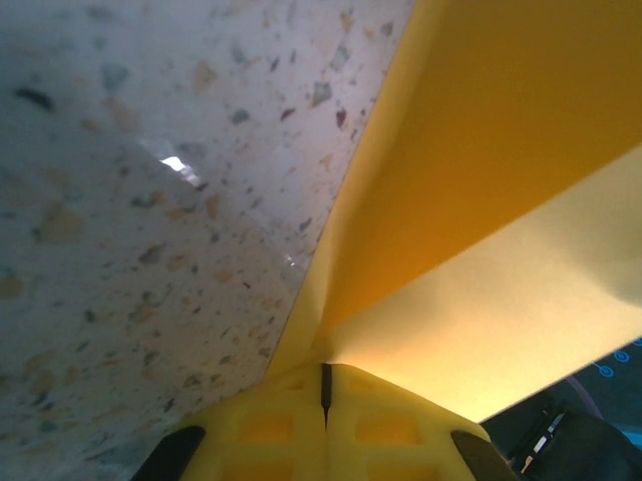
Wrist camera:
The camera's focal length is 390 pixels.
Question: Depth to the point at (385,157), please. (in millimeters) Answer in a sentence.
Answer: I'd say 63 mm.

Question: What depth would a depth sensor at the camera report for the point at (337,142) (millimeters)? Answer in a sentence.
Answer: The point at (337,142) sits about 54 mm away.

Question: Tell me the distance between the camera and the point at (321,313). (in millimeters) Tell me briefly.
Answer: Somewhere near 79 mm.

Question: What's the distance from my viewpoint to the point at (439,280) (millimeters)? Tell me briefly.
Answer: Somewhere near 80 mm.

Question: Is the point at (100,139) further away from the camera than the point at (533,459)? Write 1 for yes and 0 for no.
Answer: 0

